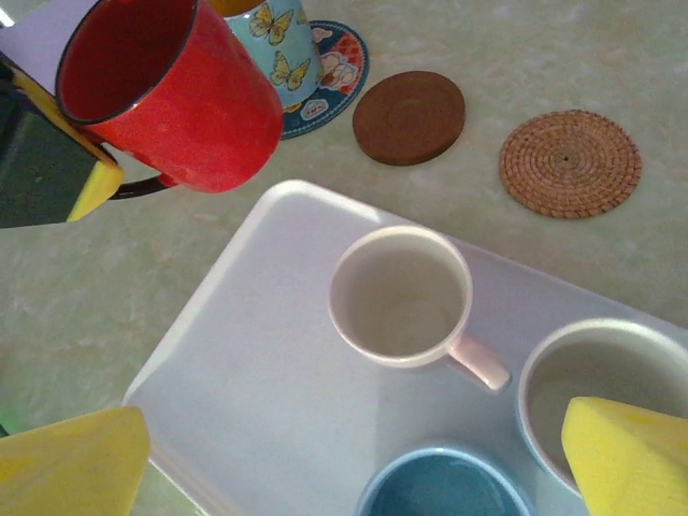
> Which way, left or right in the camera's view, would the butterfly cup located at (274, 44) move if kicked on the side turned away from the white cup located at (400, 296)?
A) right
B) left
A) right
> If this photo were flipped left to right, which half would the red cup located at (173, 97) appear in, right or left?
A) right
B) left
A) right
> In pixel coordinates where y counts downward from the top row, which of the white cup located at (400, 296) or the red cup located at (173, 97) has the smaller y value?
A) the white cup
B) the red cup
B) the red cup
